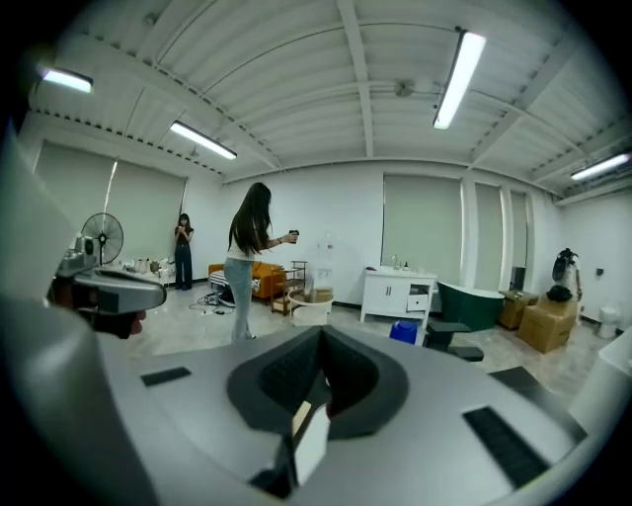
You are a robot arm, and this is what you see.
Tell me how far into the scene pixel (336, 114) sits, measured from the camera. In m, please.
1.657m
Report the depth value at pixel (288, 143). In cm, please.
241.7cm
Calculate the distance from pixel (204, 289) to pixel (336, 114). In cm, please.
421.7cm
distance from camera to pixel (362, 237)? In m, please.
2.677m
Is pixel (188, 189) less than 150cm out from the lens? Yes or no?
no
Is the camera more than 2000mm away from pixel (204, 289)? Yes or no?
yes
